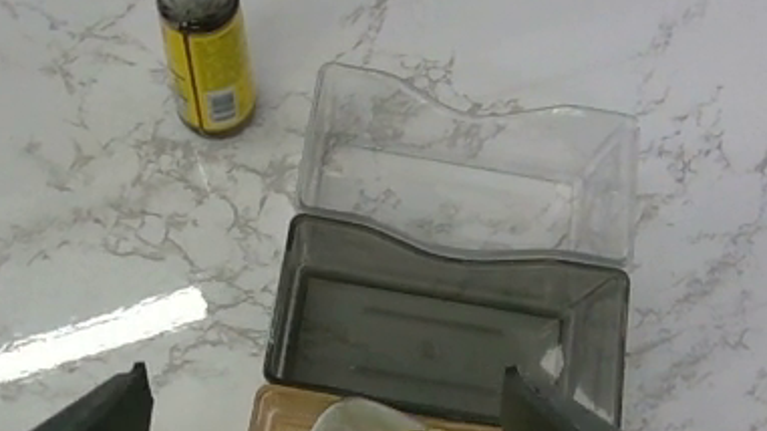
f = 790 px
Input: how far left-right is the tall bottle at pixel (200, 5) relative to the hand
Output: Estimate: 2.1 inches to the left.
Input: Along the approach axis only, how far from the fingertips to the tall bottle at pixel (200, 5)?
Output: 8.9 inches along the approach axis.
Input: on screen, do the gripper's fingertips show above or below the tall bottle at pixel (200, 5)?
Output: The gripper's fingertips appear below the tall bottle at pixel (200, 5) in the image.
